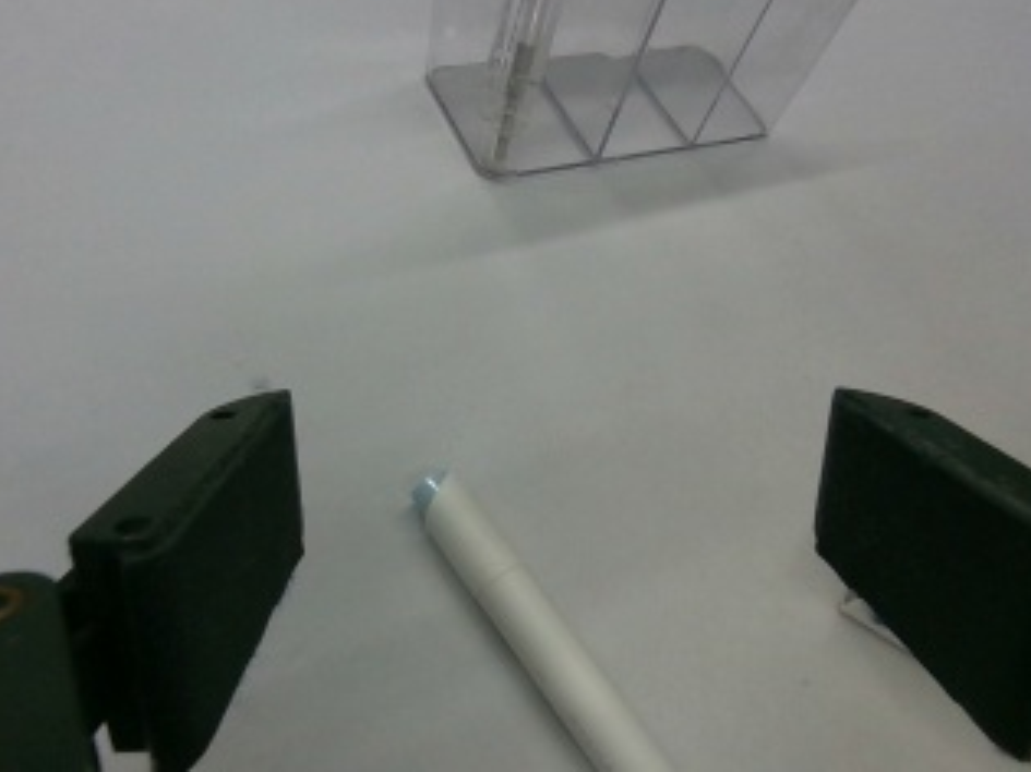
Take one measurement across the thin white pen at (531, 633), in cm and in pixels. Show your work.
Physical size ≈ 1.3 cm
Endpoints: (509, 649), (557, 615)
Size in pixels = √((557 - 509)² + (649 - 615)²) = 59 px
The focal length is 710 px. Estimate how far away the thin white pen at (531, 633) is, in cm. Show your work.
Distance from the camera = focal length · physical size / size in pixels = 710 · 1.3 / 59 = 15.6 cm
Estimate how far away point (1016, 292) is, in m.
0.259
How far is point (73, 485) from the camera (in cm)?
15.5
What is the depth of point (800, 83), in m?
0.259
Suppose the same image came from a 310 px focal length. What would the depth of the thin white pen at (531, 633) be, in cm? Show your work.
Distance from the camera = focal length · physical size / size in pixels = 310 · 1.3 / 59 = 6.8 cm
